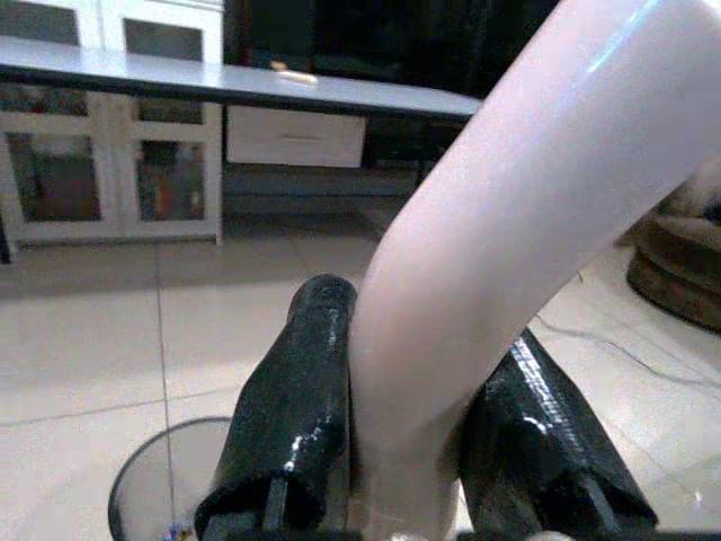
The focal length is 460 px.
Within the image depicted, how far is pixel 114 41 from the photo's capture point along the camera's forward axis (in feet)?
4.053

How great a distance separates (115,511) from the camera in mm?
511

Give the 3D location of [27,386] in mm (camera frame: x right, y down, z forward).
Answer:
(-685, 252, 940)

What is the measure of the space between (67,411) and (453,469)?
1.053 meters

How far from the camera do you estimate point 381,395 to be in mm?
62

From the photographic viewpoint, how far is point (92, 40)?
4.003 feet

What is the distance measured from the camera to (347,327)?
71mm

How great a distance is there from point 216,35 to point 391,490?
1.481m

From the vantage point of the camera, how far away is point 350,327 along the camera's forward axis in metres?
0.066

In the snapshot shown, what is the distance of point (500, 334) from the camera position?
0.058m

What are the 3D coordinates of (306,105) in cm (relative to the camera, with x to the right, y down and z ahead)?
(-10.9, -33.0, 94.5)

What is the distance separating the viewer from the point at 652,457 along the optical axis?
0.983 metres

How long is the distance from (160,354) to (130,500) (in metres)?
0.538

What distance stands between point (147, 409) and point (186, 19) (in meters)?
1.037

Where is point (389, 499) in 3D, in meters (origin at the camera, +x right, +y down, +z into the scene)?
(0.005, 0.036, 0.070)

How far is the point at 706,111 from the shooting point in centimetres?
7.5

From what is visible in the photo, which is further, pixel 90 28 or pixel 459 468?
pixel 90 28

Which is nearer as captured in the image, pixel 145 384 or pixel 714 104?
pixel 714 104

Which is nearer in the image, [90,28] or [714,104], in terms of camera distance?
[714,104]

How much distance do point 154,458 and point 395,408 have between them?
2.112 feet

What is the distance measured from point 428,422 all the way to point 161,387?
3.412ft
